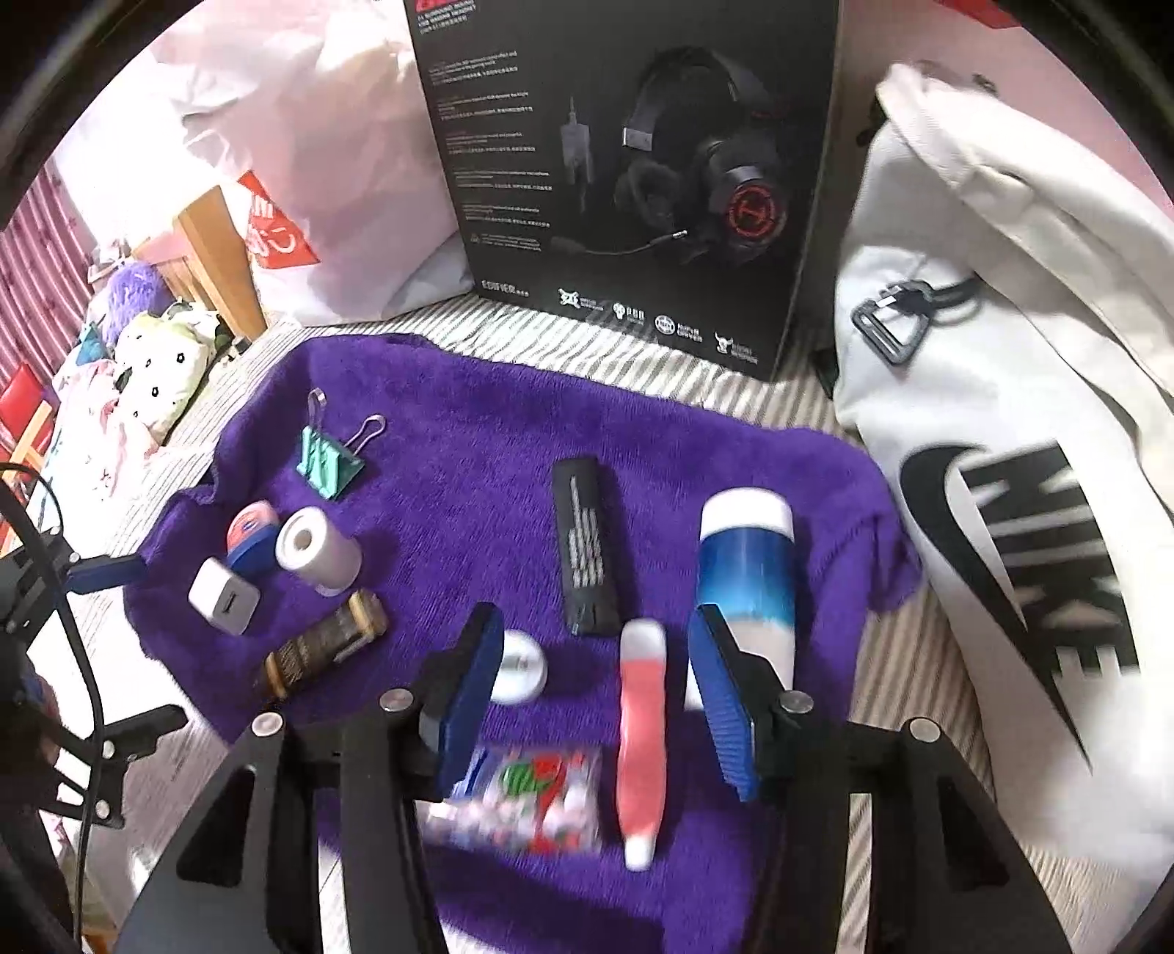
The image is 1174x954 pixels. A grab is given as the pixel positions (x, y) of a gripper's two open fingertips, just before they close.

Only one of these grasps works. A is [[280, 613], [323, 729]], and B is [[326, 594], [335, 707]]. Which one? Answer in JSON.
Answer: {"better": "A", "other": "blocked"}

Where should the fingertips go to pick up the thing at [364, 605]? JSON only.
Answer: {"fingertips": [[291, 631], [329, 695]]}

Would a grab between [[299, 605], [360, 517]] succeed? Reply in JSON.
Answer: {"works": true}

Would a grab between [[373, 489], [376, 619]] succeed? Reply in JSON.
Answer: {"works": false, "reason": "slips"}

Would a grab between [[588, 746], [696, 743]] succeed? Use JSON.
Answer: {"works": true}

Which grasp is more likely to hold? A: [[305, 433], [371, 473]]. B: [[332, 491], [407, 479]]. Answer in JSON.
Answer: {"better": "A", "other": "slips"}

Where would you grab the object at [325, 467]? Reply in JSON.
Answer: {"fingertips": [[310, 420], [355, 498]]}

